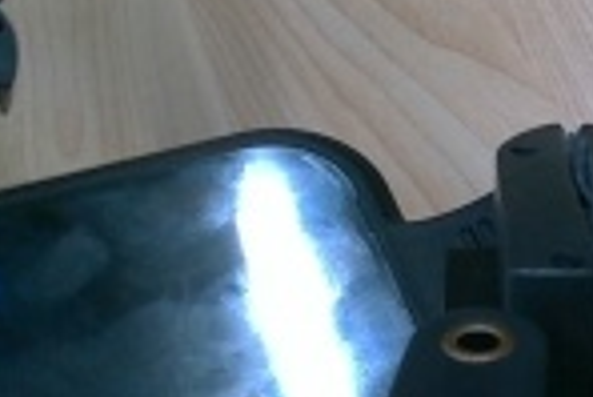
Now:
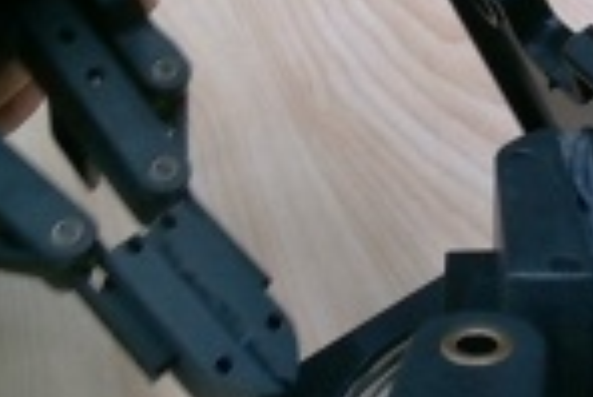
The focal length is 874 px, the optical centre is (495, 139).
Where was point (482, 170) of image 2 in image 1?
[390, 58]
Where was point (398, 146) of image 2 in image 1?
[295, 20]
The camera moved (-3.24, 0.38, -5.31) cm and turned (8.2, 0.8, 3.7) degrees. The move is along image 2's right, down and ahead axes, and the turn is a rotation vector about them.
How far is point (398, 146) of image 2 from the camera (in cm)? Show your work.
In image 1: (295, 20)
Lens distortion: small
Corrected for the turn = (295, 20) rotated by (-8.2, -0.8, -3.7) degrees = (281, 159)
Shift in x = 281 − 398 = -117 px
Pixels from centre = 281 − 495 = -214 px
Depth = (focal length × move right − pixels from centre × move ahead) / shift = (874 × (-3.24) − (-214) × (-5.31)) / (-117) = (-2831.76 − 1136.34) / (-117) = -3968.1 / (-117) = 33.9 cm
